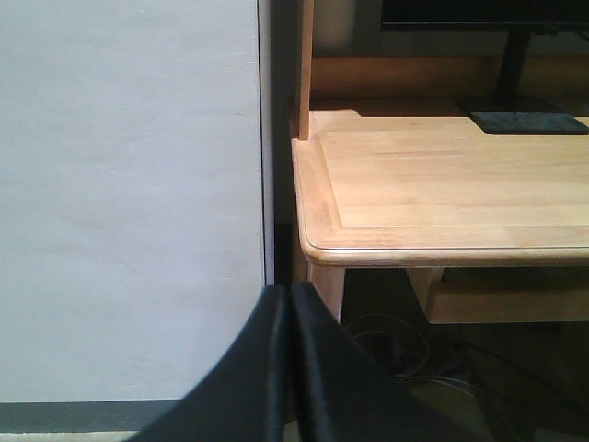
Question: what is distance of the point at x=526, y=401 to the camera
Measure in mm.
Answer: That's 1154 millimetres.

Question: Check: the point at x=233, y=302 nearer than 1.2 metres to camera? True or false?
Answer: True

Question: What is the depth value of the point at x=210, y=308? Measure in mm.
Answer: Looks like 849 millimetres.

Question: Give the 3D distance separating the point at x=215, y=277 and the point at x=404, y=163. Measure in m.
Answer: Estimated: 0.39 metres.

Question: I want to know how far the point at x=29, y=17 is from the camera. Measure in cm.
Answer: Estimated at 57 centimetres.

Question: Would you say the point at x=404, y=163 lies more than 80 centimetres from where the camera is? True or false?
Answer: False

